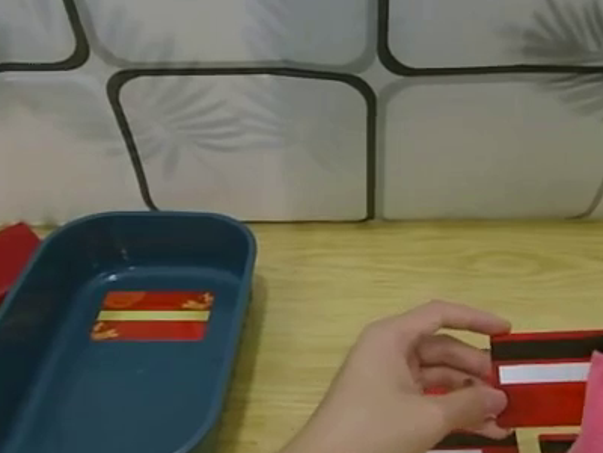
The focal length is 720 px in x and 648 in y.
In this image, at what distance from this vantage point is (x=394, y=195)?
1.981ft

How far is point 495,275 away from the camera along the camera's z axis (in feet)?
1.948

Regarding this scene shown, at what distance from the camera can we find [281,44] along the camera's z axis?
504mm

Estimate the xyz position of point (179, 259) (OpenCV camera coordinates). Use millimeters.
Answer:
(-93, 29, 580)

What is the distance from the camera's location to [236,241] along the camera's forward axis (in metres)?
0.576

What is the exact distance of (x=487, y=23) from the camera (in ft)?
1.553

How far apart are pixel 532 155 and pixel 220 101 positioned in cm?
24.5

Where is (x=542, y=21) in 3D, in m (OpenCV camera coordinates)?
(0.162, -0.153, 0.471)

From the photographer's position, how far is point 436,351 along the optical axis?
0.386m

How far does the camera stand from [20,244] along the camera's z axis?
2.096 feet

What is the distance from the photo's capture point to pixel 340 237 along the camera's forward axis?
638mm

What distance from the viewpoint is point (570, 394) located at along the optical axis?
13.92 inches

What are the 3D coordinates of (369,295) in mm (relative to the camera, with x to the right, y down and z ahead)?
(56, 62, 582)
